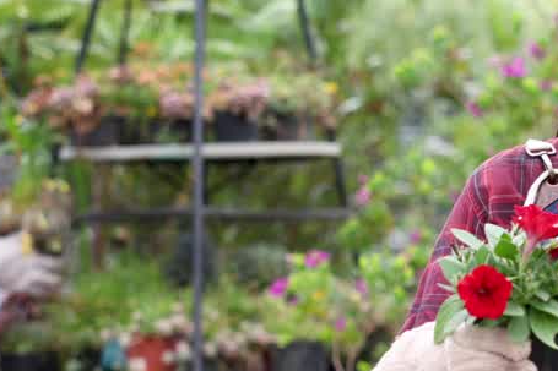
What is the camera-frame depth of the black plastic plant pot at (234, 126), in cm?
446.9
